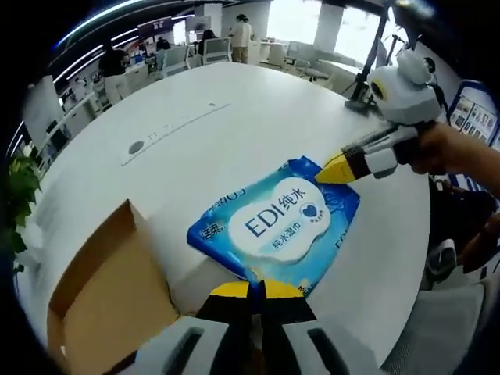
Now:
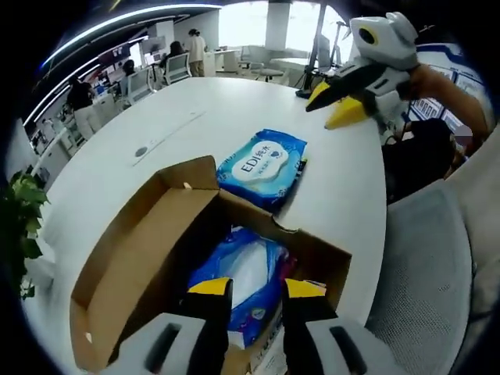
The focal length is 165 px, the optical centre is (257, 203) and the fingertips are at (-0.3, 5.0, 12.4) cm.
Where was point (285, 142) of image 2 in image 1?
[329, 190]
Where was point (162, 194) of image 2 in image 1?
[132, 231]
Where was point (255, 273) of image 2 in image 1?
out of view
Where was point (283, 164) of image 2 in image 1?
[318, 236]
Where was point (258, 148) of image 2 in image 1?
[286, 189]
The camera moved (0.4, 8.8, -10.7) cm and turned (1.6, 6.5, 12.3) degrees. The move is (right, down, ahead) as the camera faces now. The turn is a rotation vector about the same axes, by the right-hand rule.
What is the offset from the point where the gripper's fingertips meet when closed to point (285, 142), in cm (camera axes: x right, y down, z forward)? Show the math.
Match in image 1: (329, 190)
Lens distortion: small
With the camera's turn undone = (329, 190) rotated by (-1.6, -6.5, -12.3) degrees = (304, 183)
Disparity in y = 183 - 142 = 41 px
Pixels from centre = 183 - 203 = -20 px
Depth = (focal length · move down - pixels from centre · move ahead) / disparity = (165 · 8.8 - (-20) · (-10.7)) / 41 = (1452 - 214) / 41 = 1238 / 41 = 30.2 cm
Right of the camera ≈ 5.4 cm
Down from the camera ≈ -11.9 cm
Offset = (right, down, depth) - fingertips = (5.4, -11.9, 30.2) - (-0.3, 5.0, 12.4) = (5.7, -16.9, 17.8) cm
Between the fingers? no
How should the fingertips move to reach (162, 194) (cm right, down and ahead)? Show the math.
Match in image 1: (132, 231)
Lens distortion: too large to triangulate
Depth ≈ 25.3 cm
Right of the camera ≈ -16.7 cm
Down from the camera ≈ -1.7 cm
Offset = (right, down, depth) - fingertips = (-16.7, -1.7, 25.3) - (-0.3, 5.0, 12.4) = (-16.4, -6.7, 12.9) cm
Between the fingers? no
